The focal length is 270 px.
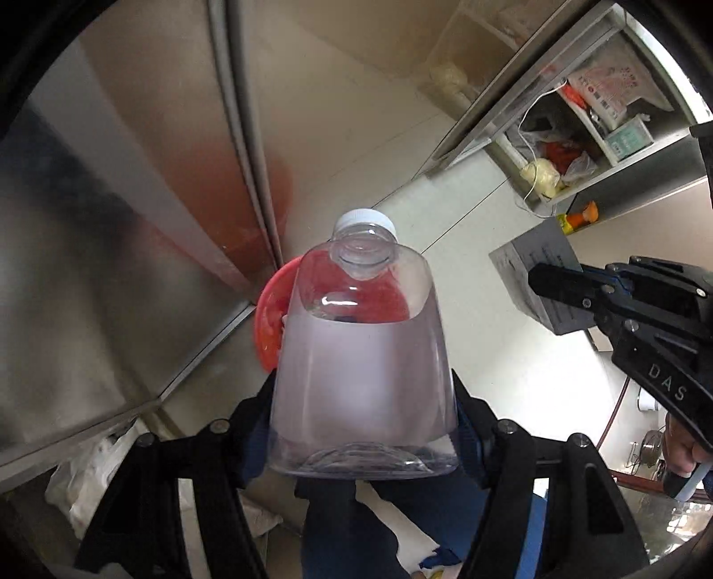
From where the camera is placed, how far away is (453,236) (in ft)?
2.19

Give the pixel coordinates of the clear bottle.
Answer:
(363, 356)

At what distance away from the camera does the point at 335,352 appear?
91 mm

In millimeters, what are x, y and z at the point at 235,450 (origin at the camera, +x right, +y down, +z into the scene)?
(-38, 46, 68)

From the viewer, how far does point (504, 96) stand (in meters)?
0.35

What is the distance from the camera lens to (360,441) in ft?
0.26

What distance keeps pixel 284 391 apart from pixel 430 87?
28.7 cm

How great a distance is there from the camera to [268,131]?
0.13m

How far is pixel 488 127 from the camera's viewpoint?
0.58m

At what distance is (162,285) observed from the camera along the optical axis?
174 millimetres

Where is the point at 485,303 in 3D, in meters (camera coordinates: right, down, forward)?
(0.328, 0.010, 0.665)

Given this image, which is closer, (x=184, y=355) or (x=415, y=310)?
(x=415, y=310)

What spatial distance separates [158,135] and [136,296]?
5.22 inches

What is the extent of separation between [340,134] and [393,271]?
0.517 feet

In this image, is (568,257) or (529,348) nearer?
(568,257)

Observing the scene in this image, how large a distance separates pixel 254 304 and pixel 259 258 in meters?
0.19

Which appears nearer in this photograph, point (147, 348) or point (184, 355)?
point (147, 348)

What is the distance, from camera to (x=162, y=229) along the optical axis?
0.12 m
